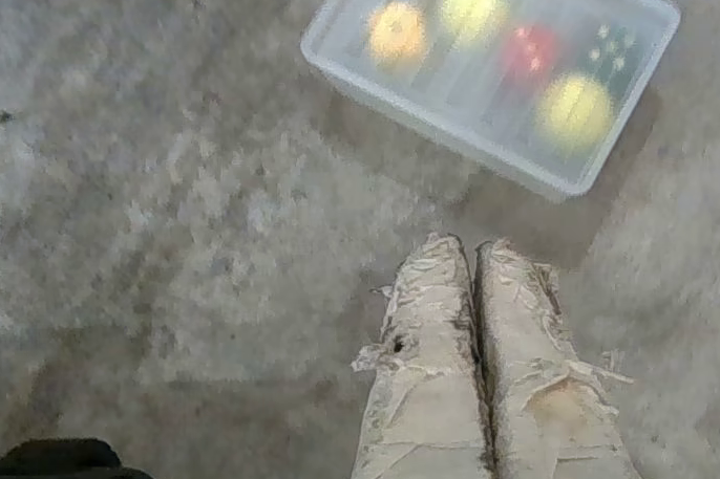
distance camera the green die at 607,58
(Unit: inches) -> 22.2
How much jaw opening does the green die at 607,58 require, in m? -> 0.046
